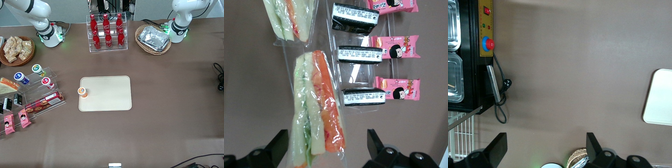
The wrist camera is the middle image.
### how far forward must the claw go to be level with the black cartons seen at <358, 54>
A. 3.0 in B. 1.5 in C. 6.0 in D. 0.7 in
A

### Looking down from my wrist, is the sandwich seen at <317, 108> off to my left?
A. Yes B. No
A

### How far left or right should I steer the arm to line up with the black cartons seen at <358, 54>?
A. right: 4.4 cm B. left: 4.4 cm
A

